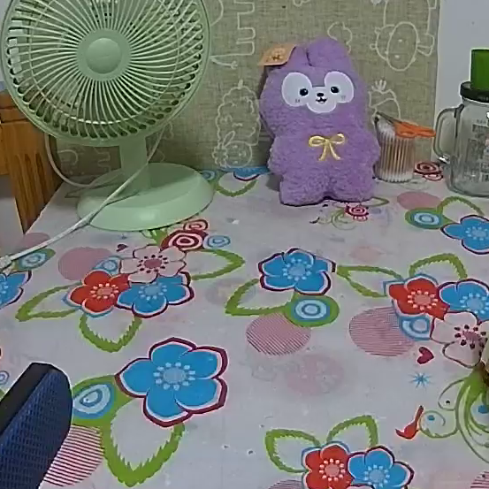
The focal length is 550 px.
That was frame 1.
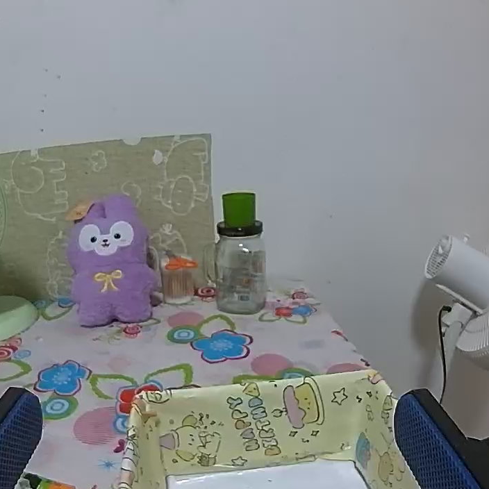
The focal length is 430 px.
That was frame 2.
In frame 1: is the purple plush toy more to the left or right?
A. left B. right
B
